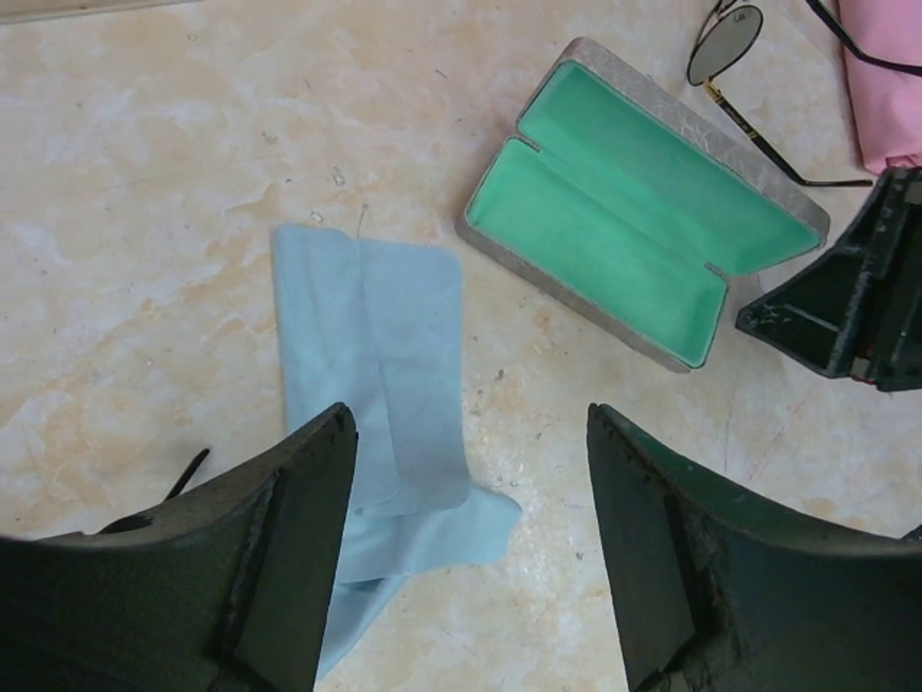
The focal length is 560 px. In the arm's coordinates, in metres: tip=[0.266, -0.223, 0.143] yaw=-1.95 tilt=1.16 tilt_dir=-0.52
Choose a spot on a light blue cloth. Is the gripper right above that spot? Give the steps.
Light blue cloth: pixel (369, 309)
Where the gripper would land: (392, 454)
Error right in the picture: about -0.014 m
Error up in the picture: about 0.070 m
Picture right, in the arm's axes = (cos(yaw), sin(yaw)) = (cos(-1.95), sin(-1.95)) = (-0.370, -0.929)
Picture up, in the arm's axes = (-sin(yaw), cos(yaw)) = (0.929, -0.370)
Move = error right * picture right + error up * picture up = -0.014 * (-0.370, -0.929) + 0.070 * (0.929, -0.370) = (0.070, -0.013) m
Target = tip + move = (0.266, -0.223) + (0.070, -0.013) = (0.336, -0.236) m
Length of the move = sqrt(0.070^2 + (-0.013)^2) = 0.071 m
Lined up (within 0.02 m)? 0.071 >= 0.02, so no
